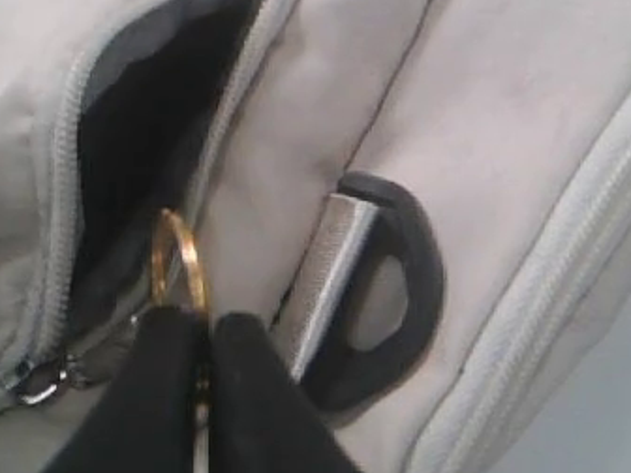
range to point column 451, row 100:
7.5 in
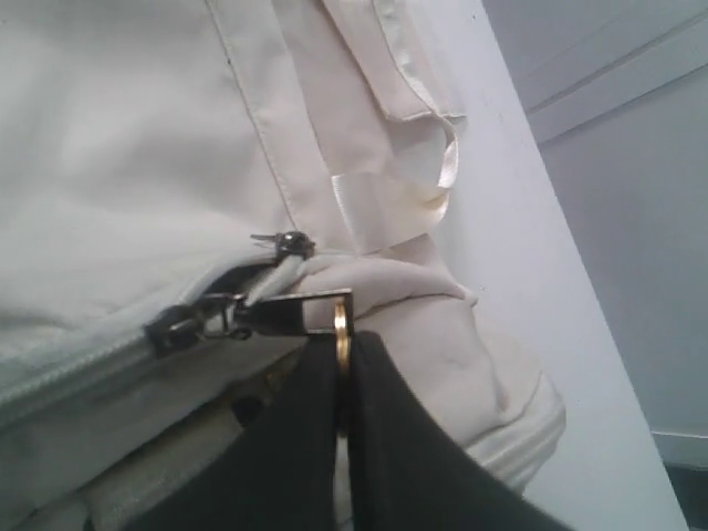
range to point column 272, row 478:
2.7 in
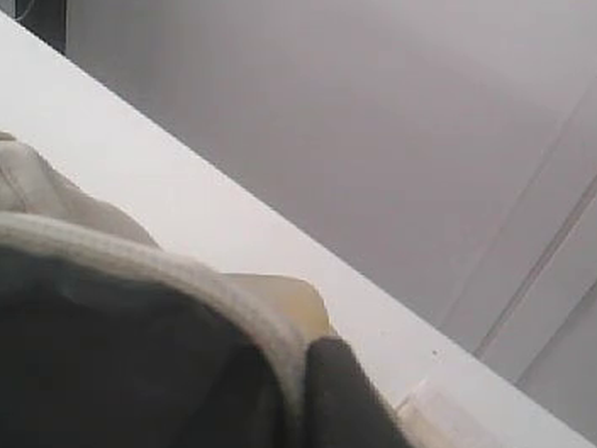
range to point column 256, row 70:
41.3 in
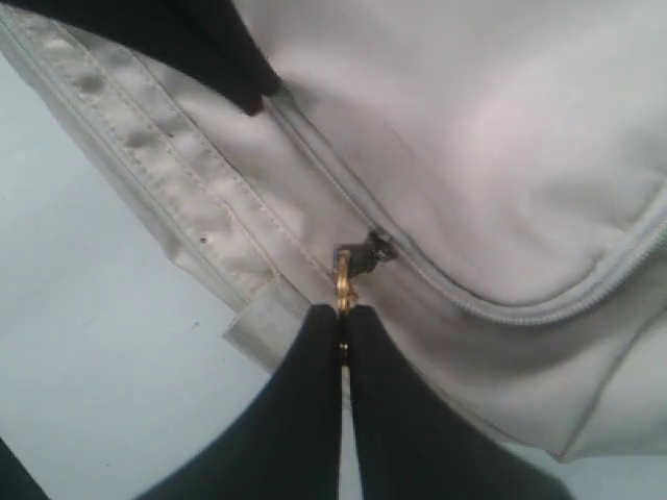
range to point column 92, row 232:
12.8 in
